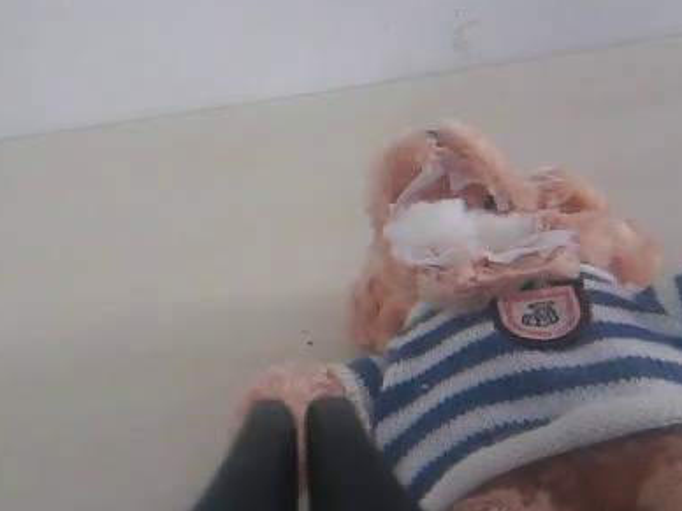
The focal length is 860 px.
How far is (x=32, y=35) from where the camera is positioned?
60.3 centimetres

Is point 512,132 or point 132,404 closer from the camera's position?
point 132,404

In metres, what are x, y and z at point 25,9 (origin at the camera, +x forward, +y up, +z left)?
(0.591, 0.171, 0.219)

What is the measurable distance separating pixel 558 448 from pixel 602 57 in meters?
0.49

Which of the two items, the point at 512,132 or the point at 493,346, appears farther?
the point at 512,132

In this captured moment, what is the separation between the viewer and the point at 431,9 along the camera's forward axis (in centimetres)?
64.9

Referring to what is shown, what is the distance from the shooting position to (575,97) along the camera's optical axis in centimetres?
62.3

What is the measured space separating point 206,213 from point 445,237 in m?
0.24

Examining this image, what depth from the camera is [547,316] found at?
299 millimetres

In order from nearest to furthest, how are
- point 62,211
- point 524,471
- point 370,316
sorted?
point 524,471 < point 370,316 < point 62,211

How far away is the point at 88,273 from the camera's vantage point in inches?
19.54

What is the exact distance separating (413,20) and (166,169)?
21.9 cm

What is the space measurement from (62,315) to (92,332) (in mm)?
26

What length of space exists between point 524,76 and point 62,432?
0.44 meters

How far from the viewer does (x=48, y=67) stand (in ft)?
2.03

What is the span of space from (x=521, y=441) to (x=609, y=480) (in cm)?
2.6

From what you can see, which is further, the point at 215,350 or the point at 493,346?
the point at 215,350

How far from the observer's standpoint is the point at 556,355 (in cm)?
28.3

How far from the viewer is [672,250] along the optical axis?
46.3 cm

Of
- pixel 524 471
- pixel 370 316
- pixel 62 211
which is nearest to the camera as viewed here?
pixel 524 471

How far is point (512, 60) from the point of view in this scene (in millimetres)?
687

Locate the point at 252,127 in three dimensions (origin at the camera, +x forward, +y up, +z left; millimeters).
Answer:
(638, 96, 66)

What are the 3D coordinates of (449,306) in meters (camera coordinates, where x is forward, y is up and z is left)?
(0.319, -0.019, -0.039)
